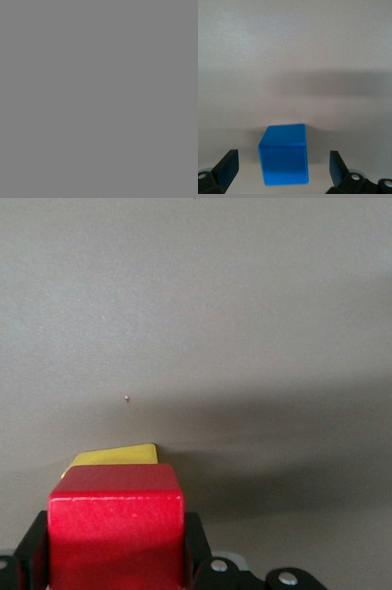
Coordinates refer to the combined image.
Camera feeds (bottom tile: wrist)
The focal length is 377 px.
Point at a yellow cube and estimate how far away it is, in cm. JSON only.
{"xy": [113, 456], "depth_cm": 22.4}
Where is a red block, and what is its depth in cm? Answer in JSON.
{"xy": [115, 540], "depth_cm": 13.7}
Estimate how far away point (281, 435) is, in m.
0.237
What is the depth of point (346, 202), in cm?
22.3
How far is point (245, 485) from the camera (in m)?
0.240
